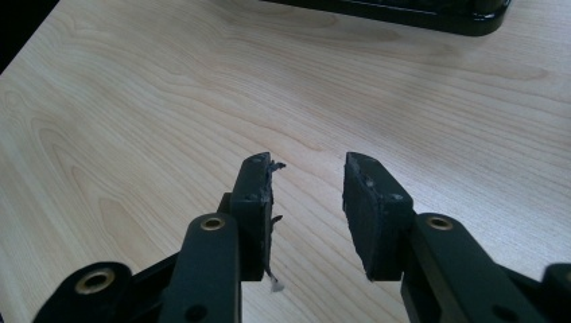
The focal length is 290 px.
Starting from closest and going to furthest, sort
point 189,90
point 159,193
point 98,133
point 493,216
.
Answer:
1. point 493,216
2. point 159,193
3. point 189,90
4. point 98,133

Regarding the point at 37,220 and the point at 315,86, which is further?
the point at 37,220

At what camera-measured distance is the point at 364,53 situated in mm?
202

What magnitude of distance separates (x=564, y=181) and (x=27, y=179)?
16.89 inches

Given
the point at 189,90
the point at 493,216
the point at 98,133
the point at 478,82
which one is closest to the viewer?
the point at 493,216

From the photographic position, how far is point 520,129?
0.497 ft

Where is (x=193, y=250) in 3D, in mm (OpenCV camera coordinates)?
(-20, 19, 63)

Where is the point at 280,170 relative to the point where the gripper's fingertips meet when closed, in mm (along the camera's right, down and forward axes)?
(-12, -1, 83)

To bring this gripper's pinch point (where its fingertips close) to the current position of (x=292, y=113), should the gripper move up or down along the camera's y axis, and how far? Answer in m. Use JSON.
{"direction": "up", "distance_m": 0.040}

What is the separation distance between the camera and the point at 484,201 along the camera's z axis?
147 mm

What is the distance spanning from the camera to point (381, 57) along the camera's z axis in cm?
19.6

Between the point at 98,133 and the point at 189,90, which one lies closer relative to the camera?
the point at 189,90

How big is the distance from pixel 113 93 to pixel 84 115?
0.041 m

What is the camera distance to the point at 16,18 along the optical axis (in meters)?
0.442

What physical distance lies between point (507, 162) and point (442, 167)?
30 mm

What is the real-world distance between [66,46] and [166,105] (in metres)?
0.222

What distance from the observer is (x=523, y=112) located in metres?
0.154

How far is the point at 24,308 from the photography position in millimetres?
240

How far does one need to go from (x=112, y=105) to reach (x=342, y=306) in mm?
276

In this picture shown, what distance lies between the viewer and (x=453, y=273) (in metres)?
0.054

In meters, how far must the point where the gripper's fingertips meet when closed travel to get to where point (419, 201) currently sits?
0.080

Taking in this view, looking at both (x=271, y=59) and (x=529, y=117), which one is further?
(x=271, y=59)

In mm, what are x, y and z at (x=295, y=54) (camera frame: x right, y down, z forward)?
(8, -82, 224)

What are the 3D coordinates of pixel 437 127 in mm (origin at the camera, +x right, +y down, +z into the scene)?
(87, -20, 167)

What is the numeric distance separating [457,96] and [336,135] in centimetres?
7.3

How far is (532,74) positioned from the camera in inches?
6.23

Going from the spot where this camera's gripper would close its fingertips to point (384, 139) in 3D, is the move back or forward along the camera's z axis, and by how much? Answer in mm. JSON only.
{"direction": "forward", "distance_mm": 64}
